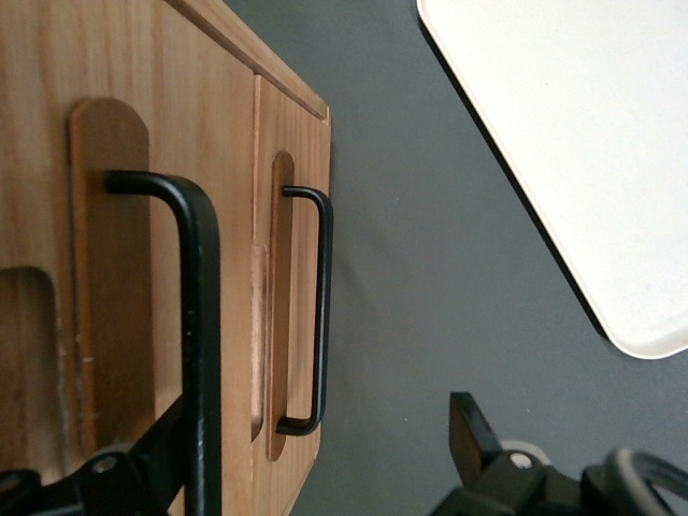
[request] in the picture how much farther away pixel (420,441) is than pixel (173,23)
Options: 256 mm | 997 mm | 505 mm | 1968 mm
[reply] 256 mm
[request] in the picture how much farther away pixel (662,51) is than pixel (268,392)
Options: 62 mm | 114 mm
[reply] 62 mm
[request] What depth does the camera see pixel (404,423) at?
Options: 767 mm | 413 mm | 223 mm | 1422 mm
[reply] 413 mm
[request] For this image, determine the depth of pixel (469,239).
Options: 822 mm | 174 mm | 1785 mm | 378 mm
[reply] 378 mm
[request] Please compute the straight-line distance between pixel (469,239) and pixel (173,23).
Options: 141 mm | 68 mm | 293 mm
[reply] 293 mm
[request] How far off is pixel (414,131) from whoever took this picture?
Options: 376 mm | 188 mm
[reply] 376 mm
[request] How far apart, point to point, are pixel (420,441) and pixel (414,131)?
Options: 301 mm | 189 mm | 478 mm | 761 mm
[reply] 301 mm
